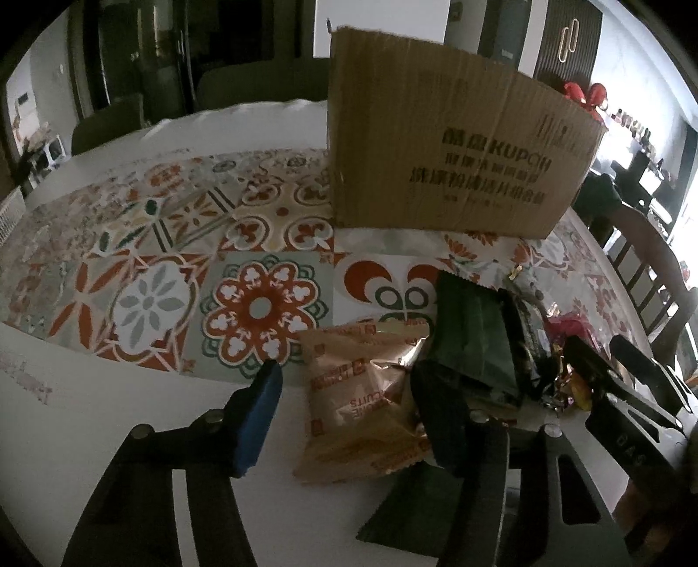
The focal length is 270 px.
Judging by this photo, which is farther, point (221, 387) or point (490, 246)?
point (490, 246)

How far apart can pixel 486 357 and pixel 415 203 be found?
125 mm

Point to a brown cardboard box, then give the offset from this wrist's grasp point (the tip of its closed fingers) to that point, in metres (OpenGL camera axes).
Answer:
[436, 152], offset (0.061, 0.130, -0.022)

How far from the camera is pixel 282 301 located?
0.167 m

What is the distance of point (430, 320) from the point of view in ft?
0.545

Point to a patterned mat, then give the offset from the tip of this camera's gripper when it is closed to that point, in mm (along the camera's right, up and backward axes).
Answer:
(174, 261), offset (-137, 63, -52)

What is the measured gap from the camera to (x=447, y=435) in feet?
0.233

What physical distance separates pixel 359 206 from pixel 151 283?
172 millimetres

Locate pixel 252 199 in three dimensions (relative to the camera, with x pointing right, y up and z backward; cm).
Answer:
(-8.8, 9.2, -23.2)

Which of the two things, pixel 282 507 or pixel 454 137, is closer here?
pixel 282 507

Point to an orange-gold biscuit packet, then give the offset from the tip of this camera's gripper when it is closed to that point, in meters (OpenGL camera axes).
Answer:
[361, 405], offset (0.007, -0.010, 0.026)

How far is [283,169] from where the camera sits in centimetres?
26.9

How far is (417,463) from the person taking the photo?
0.350ft

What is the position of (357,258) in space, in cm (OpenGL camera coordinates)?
(0.9, 2.7, -19.3)

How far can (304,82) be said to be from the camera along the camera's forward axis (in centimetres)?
46.5

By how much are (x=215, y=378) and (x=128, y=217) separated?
23.3 cm

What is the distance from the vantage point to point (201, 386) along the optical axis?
0.428 ft

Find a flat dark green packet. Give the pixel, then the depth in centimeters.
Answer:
(405, 514), 9.2 centimeters

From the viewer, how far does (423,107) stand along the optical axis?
0.126 m

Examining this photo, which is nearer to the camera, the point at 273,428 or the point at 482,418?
the point at 482,418

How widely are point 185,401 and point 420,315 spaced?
0.153 metres
